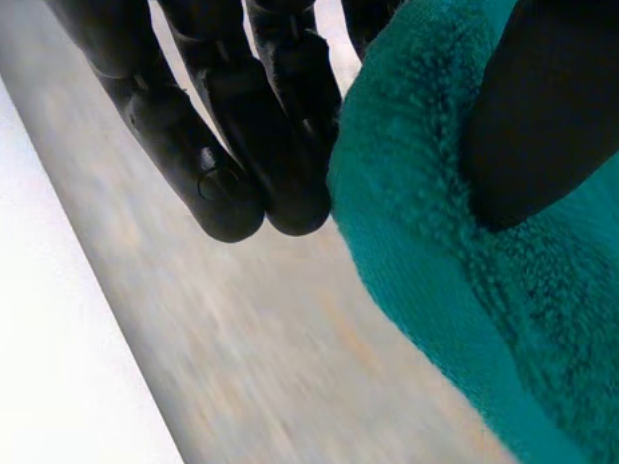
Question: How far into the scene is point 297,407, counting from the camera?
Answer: 54 cm.

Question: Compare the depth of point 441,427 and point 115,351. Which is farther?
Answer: Point 115,351.

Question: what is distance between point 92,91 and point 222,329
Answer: 42 cm.

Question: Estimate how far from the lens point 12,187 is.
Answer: 71 cm.

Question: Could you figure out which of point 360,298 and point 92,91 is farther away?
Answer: Point 92,91.

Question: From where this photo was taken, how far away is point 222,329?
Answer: 60 cm.

